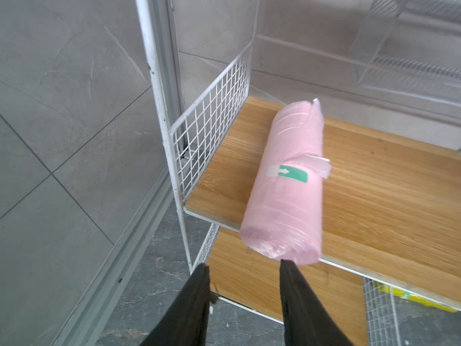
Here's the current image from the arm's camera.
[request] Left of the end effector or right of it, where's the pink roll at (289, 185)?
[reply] right
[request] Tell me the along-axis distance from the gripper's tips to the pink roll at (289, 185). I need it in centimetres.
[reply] 5 centimeters
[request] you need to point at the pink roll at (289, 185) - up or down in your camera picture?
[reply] up
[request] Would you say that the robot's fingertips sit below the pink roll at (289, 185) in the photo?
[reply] yes
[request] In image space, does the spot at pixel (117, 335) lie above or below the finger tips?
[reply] below
